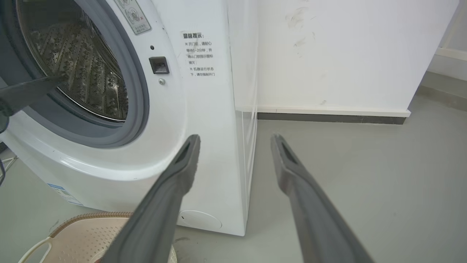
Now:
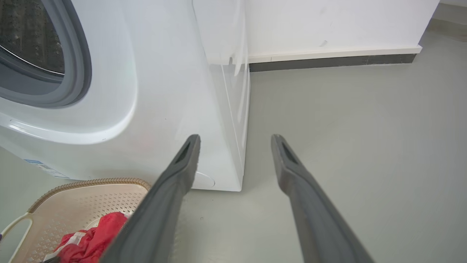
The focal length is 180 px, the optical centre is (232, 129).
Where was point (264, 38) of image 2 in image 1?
[272, 93]
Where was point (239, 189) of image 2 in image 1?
[243, 233]
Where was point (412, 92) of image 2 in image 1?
[402, 152]
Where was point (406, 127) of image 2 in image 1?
[397, 185]
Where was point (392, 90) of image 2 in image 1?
[384, 148]
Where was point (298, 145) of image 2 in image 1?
hidden
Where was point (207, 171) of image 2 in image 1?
[216, 213]
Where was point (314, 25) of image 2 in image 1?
[315, 88]
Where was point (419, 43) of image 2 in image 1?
[408, 108]
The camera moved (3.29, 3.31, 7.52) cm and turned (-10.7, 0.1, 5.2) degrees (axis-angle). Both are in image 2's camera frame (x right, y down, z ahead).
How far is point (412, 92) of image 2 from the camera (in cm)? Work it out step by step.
Same point in image 1: (402, 152)
Lens distortion: too large to triangulate
Estimated depth ≈ 61.6 cm
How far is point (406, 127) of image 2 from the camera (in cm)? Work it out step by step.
Same point in image 1: (397, 185)
Lens distortion: too large to triangulate
Estimated depth ≈ 52.8 cm
